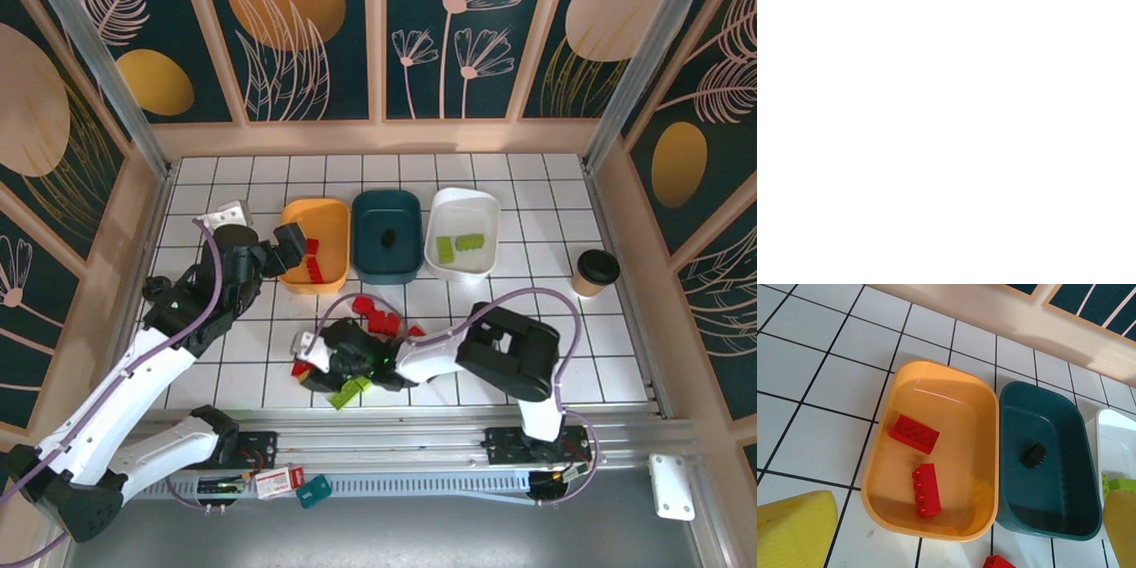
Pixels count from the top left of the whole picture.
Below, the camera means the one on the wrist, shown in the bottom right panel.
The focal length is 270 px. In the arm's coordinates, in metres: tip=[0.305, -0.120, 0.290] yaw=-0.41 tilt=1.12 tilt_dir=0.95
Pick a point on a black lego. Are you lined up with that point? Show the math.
Black lego: pixel (1034, 455)
Where the gripper would land if lowered vertically: (869, 567)
Offset right in the picture: about 0.219 m
Offset up in the picture: about 0.161 m
Picture right, in the arm's axes = (cos(yaw), sin(yaw)) = (cos(-0.41), sin(-0.41)) = (0.917, -0.399)
Picture up, in the arm's axes = (-sin(yaw), cos(yaw)) = (0.399, 0.917)
Move = offset right * picture right + offset up * picture up = 0.219 * (0.917, -0.399) + 0.161 * (0.399, 0.917) = (0.265, 0.060) m
Target = tip + move = (0.305, -0.120) + (0.265, 0.060) = (0.570, -0.060) m
Distance to move = sqrt(0.265^2 + 0.060^2) = 0.272 m
Lined up (within 0.02 m)? 0.272 >= 0.02, so no
